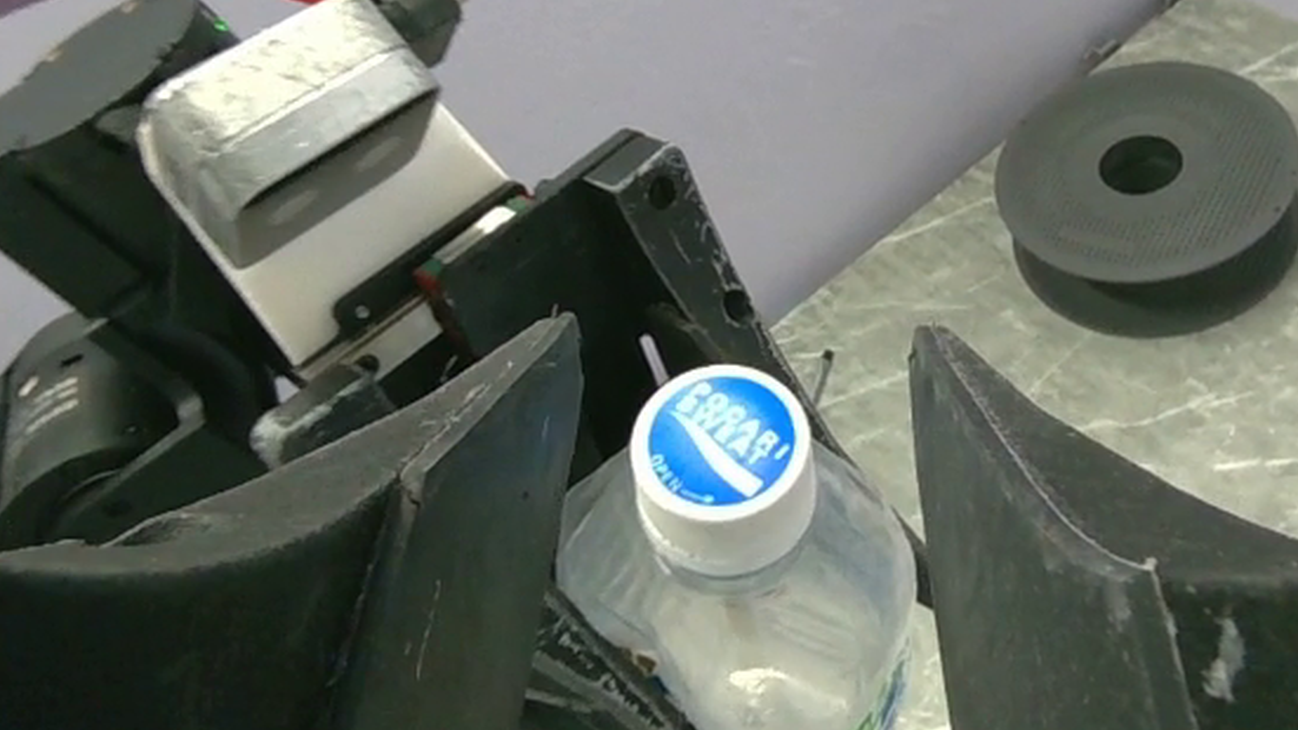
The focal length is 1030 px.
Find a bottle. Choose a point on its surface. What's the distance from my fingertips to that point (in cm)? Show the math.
Where the fingertips would meet: pixel (739, 343), depth ≈ 14.9 cm
Bottle: pixel (736, 559), depth ≈ 17.0 cm
Ahead = object depth − fingertip depth = 17.0 − 14.9 = 2.1 cm
Right of the fingertips ≈ -0.1 cm
Down from the fingertips ≈ 3.9 cm
Distance = √(ahead² + right² + down²) = √(2.1² + (-0.1)² + 3.9²) = 4.4 cm
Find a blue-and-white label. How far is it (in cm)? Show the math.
Position in the image: (722, 429)
Edges: (670, 493), (771, 391)
Size in the image = √((771 − 670)² + (493 − 391)²) = 144 px
True size ≈ 2.4 cm
Depth = focal length × true size ÷ size in the image = 1030 × 2.4 ÷ 144 = 17.2 cm
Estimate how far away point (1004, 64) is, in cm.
84.8
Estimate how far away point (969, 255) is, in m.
0.785
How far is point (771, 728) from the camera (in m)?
0.186
